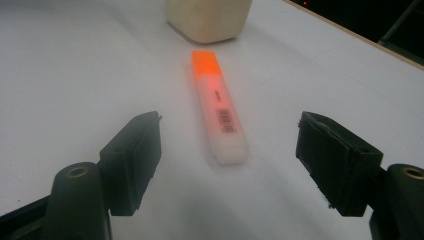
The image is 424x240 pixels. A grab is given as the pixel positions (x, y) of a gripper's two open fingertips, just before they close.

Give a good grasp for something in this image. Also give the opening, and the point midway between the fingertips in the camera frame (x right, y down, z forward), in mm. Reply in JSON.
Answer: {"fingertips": [[184, 100], [237, 100]], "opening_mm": 46, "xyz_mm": [1, -16, 183]}

